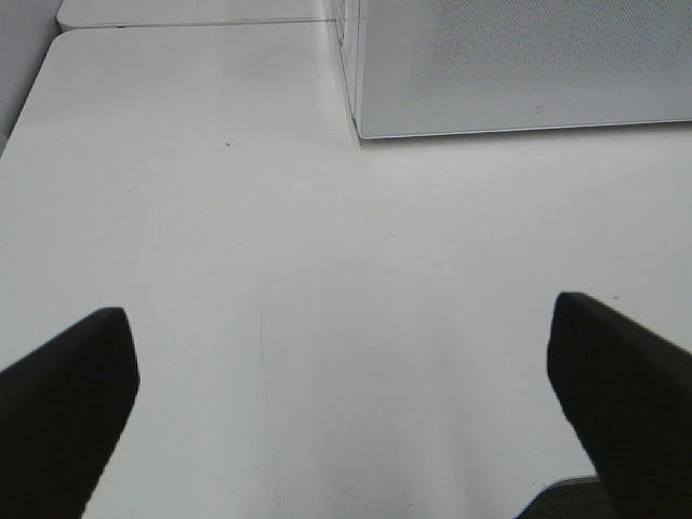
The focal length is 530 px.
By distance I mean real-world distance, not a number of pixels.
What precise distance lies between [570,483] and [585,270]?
0.17 m

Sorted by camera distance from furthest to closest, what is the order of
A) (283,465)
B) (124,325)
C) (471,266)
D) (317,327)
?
(471,266) > (317,327) > (283,465) > (124,325)

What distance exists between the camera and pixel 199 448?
35.1cm

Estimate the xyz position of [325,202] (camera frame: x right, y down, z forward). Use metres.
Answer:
(-0.017, -0.030, 0.491)

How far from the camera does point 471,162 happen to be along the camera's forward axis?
52.9cm

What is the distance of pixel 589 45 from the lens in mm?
472

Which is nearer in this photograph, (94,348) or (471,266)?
(94,348)

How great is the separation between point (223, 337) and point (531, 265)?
0.844ft

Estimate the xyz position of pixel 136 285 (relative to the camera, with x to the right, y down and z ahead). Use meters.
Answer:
(-0.166, 0.040, 0.431)

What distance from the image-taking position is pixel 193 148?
1.758 ft

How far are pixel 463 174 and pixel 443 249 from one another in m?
0.10

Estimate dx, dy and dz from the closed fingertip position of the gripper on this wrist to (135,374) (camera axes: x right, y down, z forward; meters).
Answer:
(-0.048, 0.000, 0.003)

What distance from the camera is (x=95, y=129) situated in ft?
1.81

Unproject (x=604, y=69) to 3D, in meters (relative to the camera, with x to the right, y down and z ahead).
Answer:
(0.239, -0.152, 0.495)

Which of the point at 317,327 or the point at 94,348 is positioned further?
the point at 317,327

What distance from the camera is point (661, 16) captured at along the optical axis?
1.501ft

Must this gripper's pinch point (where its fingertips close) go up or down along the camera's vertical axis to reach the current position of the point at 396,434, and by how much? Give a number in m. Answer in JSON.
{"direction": "down", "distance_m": 0.101}

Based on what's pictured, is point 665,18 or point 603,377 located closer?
point 603,377

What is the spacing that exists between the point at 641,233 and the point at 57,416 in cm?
49.3

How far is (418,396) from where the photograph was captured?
375 millimetres

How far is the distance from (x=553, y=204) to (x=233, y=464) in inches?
13.76

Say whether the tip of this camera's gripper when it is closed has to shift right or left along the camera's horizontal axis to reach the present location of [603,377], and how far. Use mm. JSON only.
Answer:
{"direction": "right", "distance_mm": 49}

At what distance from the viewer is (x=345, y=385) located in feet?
1.25

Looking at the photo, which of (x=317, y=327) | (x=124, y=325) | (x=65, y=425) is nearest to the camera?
(x=65, y=425)

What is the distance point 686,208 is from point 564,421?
0.26m

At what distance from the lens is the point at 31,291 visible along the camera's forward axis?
426 millimetres

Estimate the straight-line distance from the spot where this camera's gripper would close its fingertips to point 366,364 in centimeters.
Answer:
27.6
